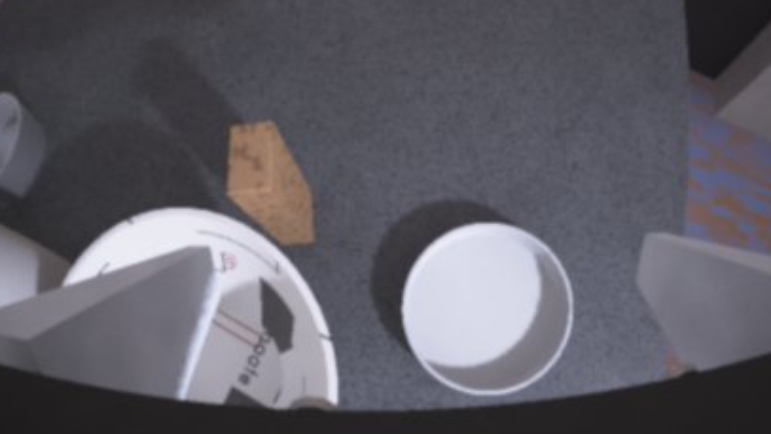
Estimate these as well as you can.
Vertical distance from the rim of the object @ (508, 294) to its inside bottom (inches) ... 0.7
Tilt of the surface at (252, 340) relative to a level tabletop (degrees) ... 0
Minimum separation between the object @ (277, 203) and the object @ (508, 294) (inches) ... 2.4
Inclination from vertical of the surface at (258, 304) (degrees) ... 31
